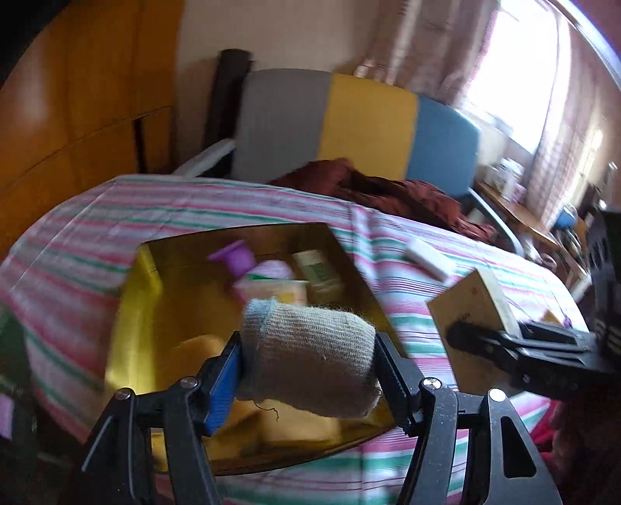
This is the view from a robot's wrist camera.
The distance from the camera to the purple cup at column 235, row 256 comes out to 29 centimeters.
From the lens, the open gold box at column 131, row 310 is about 22 centimeters away.
The rolled grey sock at column 310, row 349 sits 10 centimeters from the camera.
The camera is separated from the spot at column 380, row 198 by 59 centimeters.
The difference in camera distance, the spot at column 375, row 140 minus the spot at column 490, row 333, is 74 centimeters.
Between the spot at column 309, row 343 and the spot at column 397, row 303, the one more in the foreground is the spot at column 309, row 343.
The distance between the lens and the spot at column 357, row 351 is 10 centimeters.
The depth of the spot at column 326, row 365 is 10 centimeters.
